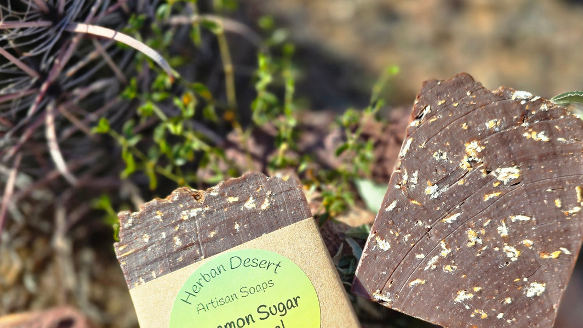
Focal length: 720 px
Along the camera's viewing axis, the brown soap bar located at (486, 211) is 235 mm out.
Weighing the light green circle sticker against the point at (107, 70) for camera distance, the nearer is the light green circle sticker.
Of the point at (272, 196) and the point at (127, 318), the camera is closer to the point at (272, 196).
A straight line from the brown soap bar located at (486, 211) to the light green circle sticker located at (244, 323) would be 88 mm long.
